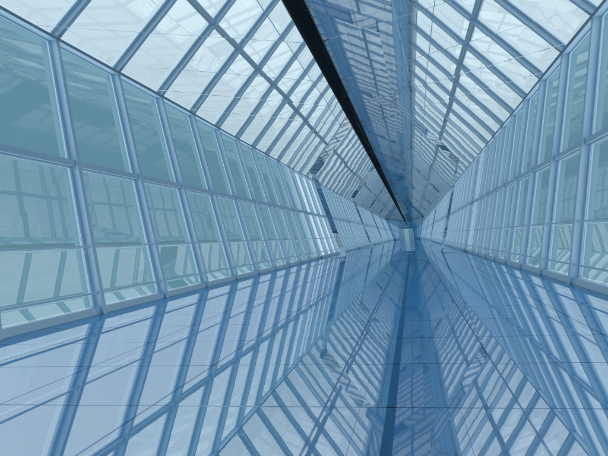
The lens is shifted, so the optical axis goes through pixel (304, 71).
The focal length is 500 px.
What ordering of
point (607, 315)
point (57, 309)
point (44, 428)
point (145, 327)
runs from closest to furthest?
point (44, 428), point (607, 315), point (145, 327), point (57, 309)

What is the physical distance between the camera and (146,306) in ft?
26.1

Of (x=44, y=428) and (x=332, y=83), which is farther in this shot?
(x=332, y=83)

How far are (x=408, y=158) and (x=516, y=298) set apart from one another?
13.8 meters

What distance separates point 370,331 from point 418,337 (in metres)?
0.59

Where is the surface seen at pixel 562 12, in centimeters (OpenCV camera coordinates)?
(440, -101, 855)

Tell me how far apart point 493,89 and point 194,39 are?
8184 millimetres

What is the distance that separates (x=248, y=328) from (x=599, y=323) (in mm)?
3422

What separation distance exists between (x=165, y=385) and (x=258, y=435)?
122 cm

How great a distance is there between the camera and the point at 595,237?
70.0ft

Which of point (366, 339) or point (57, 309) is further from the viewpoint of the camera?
point (57, 309)

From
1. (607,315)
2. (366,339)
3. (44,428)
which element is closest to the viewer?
(44,428)

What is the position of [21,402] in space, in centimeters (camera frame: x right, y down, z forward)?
(-174, 203, 308)

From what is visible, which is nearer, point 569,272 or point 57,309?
point 569,272

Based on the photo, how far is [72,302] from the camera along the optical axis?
1445 inches

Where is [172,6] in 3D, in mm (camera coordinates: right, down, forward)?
(-1729, -856, 6607)

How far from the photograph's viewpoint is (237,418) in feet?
8.57

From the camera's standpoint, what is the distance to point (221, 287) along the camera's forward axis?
35.4 feet

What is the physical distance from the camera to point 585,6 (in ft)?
28.1

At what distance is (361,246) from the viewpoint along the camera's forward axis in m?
42.3

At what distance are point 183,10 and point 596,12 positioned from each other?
7162mm

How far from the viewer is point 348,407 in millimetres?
2697

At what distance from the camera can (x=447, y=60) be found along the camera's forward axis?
9483 mm
